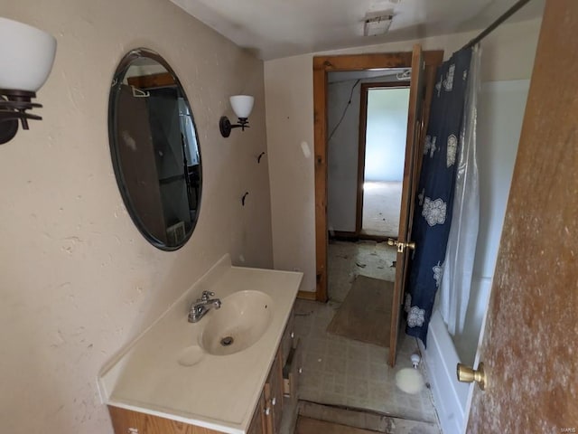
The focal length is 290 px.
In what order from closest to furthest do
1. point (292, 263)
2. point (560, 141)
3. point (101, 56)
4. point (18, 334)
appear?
point (560, 141), point (18, 334), point (101, 56), point (292, 263)

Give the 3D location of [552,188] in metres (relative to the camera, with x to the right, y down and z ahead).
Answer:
(0.46, -0.05, 0.51)

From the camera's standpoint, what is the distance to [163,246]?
3.72 ft

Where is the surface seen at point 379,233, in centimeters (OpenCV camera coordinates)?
(128, 24, 413)

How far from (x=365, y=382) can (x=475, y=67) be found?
190 centimetres

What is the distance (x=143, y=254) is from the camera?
1.03 m

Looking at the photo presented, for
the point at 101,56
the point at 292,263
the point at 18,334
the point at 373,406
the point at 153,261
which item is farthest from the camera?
the point at 292,263

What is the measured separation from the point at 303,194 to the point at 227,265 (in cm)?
101

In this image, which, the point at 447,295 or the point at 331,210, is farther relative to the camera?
the point at 331,210

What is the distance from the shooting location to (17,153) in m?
0.64

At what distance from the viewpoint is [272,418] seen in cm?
113

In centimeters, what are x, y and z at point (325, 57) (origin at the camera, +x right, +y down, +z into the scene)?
(26, -113, 208)

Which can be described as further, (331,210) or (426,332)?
(331,210)

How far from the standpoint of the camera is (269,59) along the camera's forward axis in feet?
6.95

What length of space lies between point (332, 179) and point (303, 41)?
7.36 feet

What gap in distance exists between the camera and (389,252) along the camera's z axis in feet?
12.0

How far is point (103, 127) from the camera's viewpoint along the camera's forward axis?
854 millimetres

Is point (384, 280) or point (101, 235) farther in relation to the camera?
point (384, 280)

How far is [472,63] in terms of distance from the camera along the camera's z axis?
1.50 m

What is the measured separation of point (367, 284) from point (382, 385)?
3.95 ft

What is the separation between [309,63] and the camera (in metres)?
2.12

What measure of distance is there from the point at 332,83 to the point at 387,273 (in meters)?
2.33

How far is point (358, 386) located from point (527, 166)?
1681 millimetres
